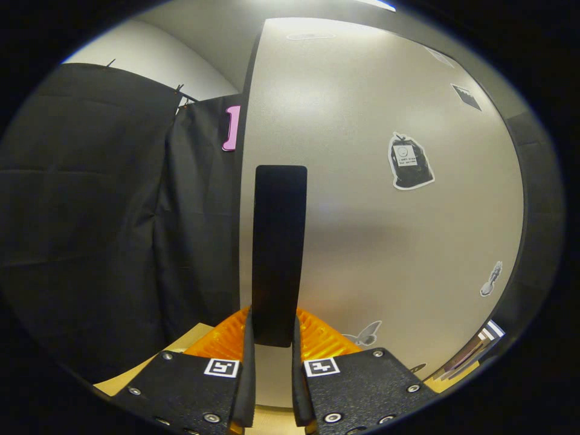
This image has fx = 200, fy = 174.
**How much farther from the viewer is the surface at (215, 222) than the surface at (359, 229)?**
870 millimeters

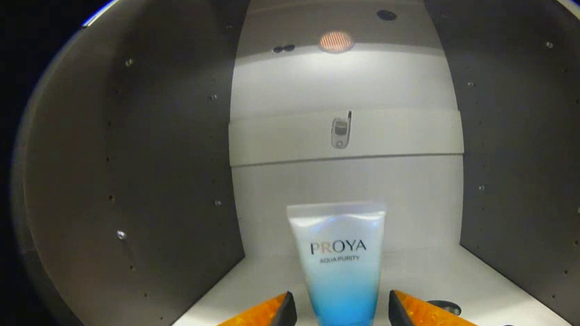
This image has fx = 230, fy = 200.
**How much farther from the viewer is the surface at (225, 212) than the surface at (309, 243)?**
199 millimeters

